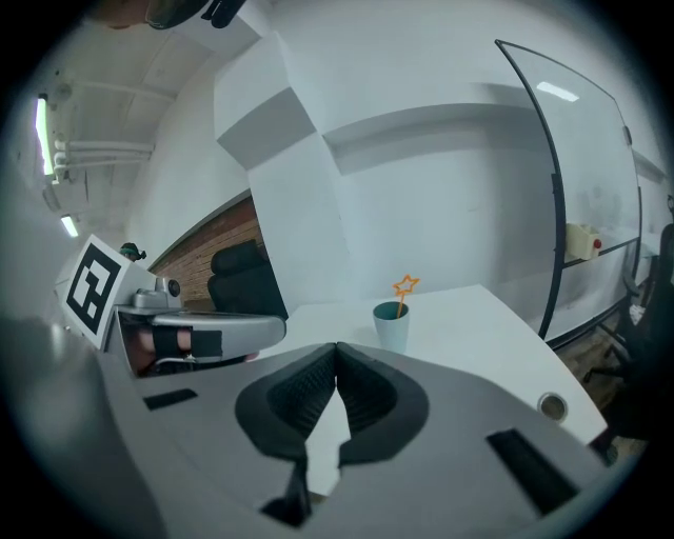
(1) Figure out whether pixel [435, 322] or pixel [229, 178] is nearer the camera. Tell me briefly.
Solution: Should be pixel [435, 322].
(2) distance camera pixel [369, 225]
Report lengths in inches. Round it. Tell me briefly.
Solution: About 29 in from the camera.
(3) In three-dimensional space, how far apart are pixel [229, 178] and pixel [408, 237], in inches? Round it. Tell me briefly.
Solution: Around 41 in, point to point.
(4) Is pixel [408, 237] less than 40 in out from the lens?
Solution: Yes.
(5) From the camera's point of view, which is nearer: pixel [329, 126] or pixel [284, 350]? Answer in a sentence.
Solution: The nearer one is pixel [284, 350].
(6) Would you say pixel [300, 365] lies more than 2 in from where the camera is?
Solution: Yes.
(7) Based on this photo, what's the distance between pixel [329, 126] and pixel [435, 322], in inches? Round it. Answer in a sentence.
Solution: I'd say 31 in.
